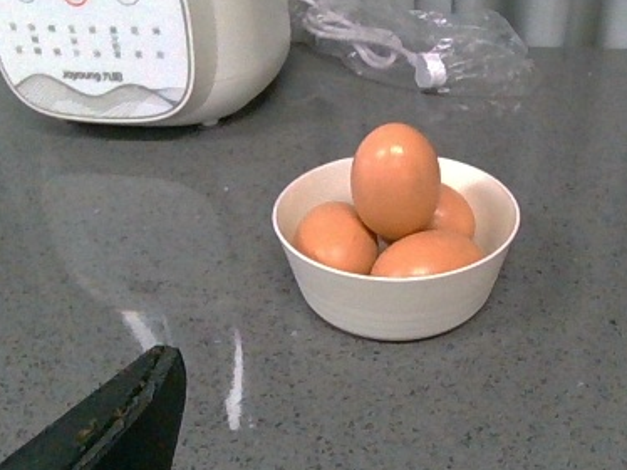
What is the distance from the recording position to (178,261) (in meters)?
0.385

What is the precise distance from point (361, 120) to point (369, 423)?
0.319m

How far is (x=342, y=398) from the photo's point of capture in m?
0.287

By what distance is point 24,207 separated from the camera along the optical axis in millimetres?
448

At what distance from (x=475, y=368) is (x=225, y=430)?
11.1cm

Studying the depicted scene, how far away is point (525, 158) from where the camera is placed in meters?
0.470

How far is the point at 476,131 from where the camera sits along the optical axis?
1.688 ft

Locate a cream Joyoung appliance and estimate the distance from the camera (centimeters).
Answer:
[128, 24], 46.3 centimeters

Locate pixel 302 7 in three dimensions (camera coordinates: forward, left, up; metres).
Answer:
(0.700, 0.011, 0.239)

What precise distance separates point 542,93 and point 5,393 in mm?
476

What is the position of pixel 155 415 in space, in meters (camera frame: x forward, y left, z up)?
(0.095, 0.021, -0.025)

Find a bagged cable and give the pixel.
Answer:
(413,47)

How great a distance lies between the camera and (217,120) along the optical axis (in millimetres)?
538

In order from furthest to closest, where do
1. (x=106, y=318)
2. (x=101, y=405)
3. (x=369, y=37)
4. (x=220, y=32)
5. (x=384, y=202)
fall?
(x=369, y=37)
(x=220, y=32)
(x=106, y=318)
(x=384, y=202)
(x=101, y=405)

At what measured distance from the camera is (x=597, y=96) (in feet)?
1.864

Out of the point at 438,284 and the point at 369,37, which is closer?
the point at 438,284

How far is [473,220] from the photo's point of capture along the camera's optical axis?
0.345m

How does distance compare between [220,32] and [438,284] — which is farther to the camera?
[220,32]

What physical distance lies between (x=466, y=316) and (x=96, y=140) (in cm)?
34.4
